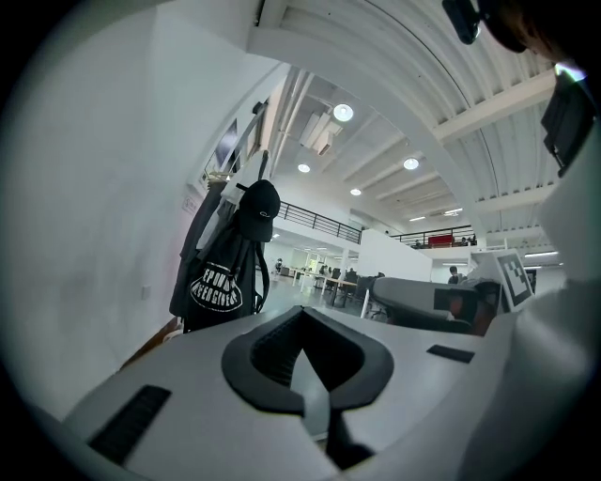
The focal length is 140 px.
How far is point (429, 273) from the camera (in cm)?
432.0
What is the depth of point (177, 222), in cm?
86.0
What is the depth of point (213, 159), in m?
1.050
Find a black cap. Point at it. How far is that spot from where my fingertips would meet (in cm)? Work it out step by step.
Where the fingertips would meet: at (310, 303), depth ≈ 11.0 cm
Black cap: at (259, 203), depth ≈ 53.3 cm
Forward = object depth - fingertip depth = 53.3 - 11.0 = 42.3 cm
Right of the fingertips ≈ -16.9 cm
Down from the fingertips ≈ -19.0 cm
Distance = √(forward² + right² + down²) = √(42.3² + (-16.9)² + (-19.0)²) = 49.4 cm
